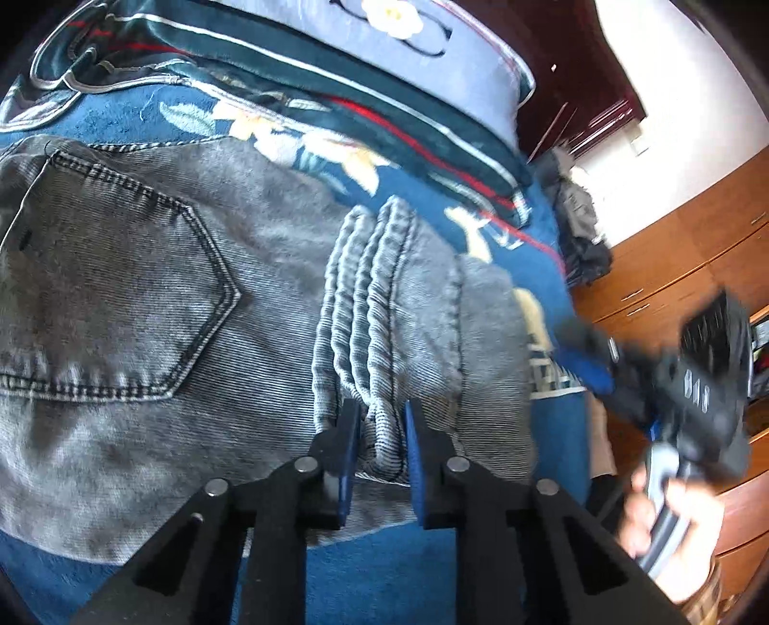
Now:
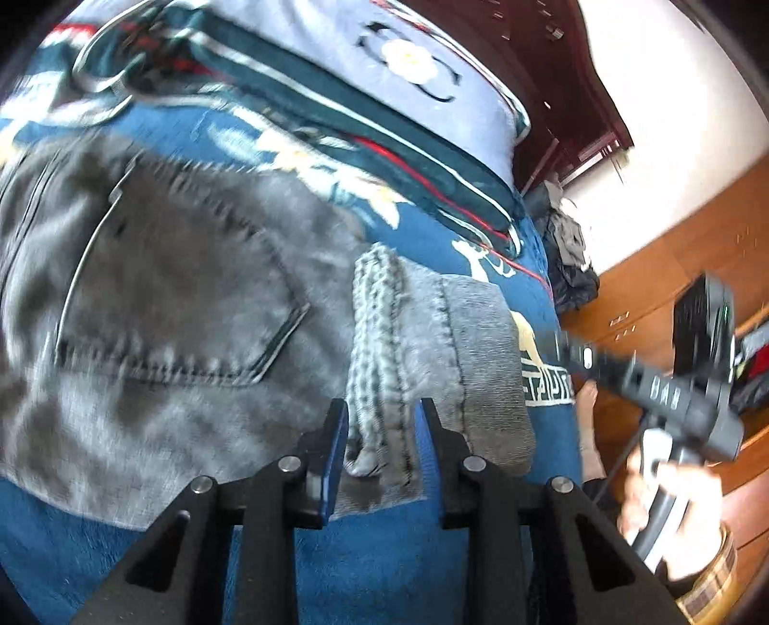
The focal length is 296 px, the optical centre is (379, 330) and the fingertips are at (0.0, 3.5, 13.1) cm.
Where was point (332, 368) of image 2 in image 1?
[274, 369]
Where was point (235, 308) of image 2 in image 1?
[148, 309]
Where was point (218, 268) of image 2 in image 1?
[131, 264]
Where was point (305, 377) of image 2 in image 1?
[235, 385]
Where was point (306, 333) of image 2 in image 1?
[236, 330]
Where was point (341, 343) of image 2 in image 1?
[289, 337]
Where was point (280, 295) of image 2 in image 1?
[203, 286]
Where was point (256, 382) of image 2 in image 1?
[169, 397]
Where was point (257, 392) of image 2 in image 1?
[169, 409]
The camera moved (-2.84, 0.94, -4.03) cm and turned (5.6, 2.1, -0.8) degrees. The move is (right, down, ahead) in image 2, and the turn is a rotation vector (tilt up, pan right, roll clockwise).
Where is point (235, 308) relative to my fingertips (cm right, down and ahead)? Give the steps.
Match in image 1: (148, 309)
Lens distortion: too large to triangulate
Depth by eye ≈ 12.9 cm
Right of the camera ≈ -6.9 cm
Down from the camera ≈ -1.0 cm
From the fingertips = (right, down, depth) − fingertips = (-6.9, -1.0, 12.9) − (0.0, 3.5, 13.1) = (-6.9, -4.5, -0.2) cm
Between the fingers? no
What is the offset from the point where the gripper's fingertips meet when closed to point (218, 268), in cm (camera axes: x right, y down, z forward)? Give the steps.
Match in image 1: (131, 264)
Lens distortion: too large to triangulate
Depth by eye ≈ 12.7 cm
Right of the camera ≈ -7.9 cm
Down from the camera ≈ -3.0 cm
From the fingertips = (right, down, depth) − fingertips = (-7.9, -3.0, 12.7) − (0.0, 3.5, 13.1) = (-7.9, -6.5, -0.4) cm
Between the fingers? no
